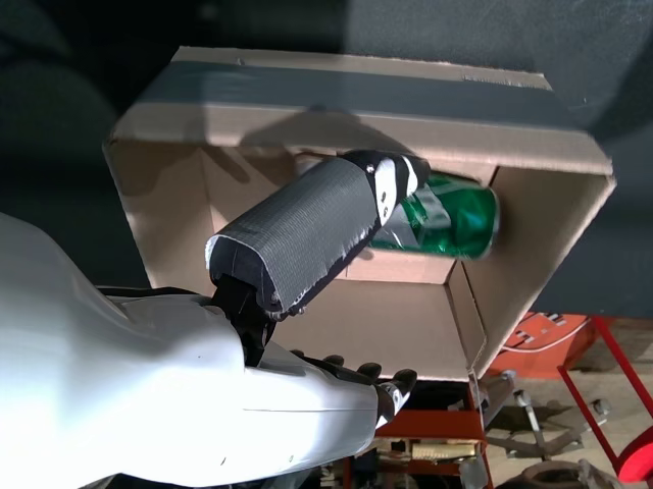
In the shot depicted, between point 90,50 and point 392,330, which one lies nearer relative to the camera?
point 90,50

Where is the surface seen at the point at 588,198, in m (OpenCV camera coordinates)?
(0.119, -0.022, 0.183)

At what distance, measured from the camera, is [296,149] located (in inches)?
6.60

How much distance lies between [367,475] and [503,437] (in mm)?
1200

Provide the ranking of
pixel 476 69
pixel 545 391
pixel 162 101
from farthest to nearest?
pixel 545 391
pixel 476 69
pixel 162 101

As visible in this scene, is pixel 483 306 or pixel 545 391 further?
pixel 545 391

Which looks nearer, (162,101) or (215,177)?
(162,101)

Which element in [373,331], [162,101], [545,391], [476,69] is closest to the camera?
[162,101]

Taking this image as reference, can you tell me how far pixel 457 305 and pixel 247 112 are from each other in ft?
0.753

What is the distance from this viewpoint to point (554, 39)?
21.9 cm

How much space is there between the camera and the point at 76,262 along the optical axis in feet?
1.132

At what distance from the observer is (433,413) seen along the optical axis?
1181 mm

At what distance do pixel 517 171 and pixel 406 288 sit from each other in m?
0.140

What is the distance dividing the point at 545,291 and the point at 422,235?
0.592ft

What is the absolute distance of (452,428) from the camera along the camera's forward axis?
113.6 centimetres

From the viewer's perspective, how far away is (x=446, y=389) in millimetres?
1245

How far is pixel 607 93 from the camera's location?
23.9cm

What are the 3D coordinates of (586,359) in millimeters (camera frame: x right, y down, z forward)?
(1064, 468, 1653)

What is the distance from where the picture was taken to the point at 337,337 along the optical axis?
12.36 inches

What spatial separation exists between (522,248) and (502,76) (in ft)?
0.327

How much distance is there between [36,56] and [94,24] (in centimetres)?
4.5

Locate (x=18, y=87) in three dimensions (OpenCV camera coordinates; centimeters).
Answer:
(-19.2, -9.9, 24.6)

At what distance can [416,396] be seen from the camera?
1222 millimetres
